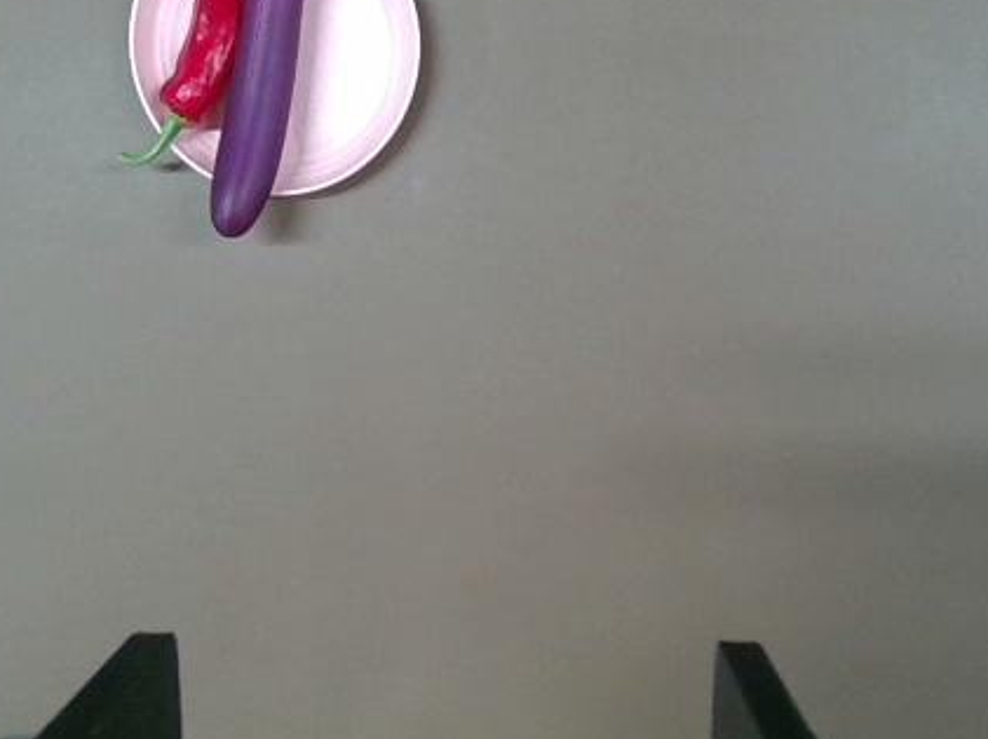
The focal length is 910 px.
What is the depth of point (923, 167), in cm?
62.6
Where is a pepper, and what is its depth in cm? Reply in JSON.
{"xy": [207, 48], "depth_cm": 59.1}
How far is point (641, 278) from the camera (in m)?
0.646
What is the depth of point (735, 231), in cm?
63.8
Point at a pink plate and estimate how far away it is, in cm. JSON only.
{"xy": [360, 36], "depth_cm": 62.3}
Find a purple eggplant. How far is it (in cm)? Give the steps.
Position in the image: (259, 92)
Opposite edges: (240, 35), (298, 44)
Span in pixels = √((298 − 240)² + (44 − 35)²) = 59 px
Physical span ≈ 3.7 cm
Depth = focal length × physical span / span in pixels = 910 × 3.7 / 59 = 57.1 cm
